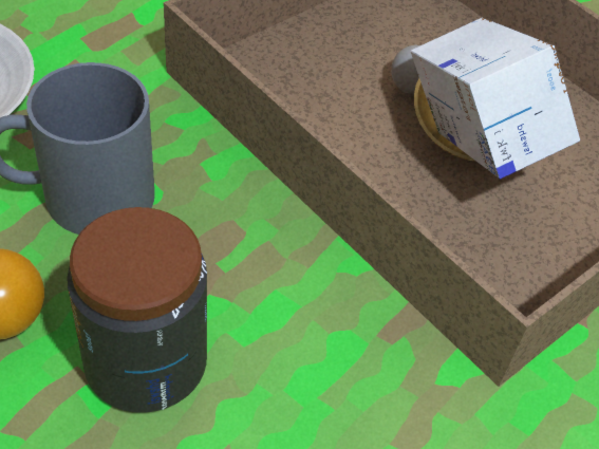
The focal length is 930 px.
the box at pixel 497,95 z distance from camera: 65.2 centimeters
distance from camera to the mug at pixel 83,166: 64.5 centimeters
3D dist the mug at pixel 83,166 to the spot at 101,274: 13.5 centimeters
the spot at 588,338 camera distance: 67.9 centimeters
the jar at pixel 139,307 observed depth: 52.4 centimeters
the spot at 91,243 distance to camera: 54.8 centimeters
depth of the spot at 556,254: 72.5 centimeters
